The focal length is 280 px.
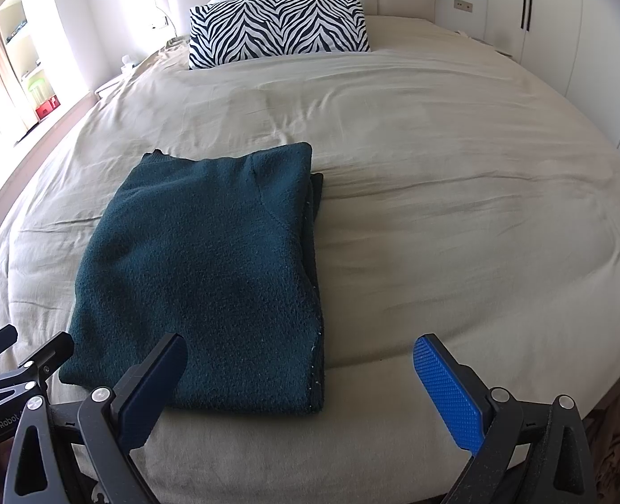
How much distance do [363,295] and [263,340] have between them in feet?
0.286

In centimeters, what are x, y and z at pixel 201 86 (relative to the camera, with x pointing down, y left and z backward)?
(-40.6, 26.1, -54.5)

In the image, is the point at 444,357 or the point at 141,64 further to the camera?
the point at 141,64

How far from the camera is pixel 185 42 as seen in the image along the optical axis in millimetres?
1190

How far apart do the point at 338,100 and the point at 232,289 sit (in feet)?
1.256

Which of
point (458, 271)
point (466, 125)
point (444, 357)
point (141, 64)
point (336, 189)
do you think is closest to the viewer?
point (444, 357)

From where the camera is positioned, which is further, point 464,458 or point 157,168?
point 157,168

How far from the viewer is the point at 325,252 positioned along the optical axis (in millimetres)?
236

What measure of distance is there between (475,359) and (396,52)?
0.814m

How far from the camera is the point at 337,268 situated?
0.740 feet

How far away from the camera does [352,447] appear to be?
14.4 cm

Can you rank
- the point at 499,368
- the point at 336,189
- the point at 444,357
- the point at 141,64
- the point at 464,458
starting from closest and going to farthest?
1. the point at 444,357
2. the point at 464,458
3. the point at 499,368
4. the point at 336,189
5. the point at 141,64

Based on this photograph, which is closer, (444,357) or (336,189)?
(444,357)

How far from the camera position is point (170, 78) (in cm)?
65.1

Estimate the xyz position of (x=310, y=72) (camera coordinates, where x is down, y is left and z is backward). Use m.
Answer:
(-0.405, -0.003, -0.527)

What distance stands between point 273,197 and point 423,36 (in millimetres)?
1148

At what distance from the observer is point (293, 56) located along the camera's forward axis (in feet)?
2.068

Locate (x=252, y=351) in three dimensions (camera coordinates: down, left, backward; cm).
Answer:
(6.1, 3.5, -15.8)

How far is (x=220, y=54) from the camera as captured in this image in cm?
67.2

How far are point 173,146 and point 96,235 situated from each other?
227mm

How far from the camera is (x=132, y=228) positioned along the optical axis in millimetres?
218

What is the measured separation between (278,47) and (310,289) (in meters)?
0.815

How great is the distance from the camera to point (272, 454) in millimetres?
143
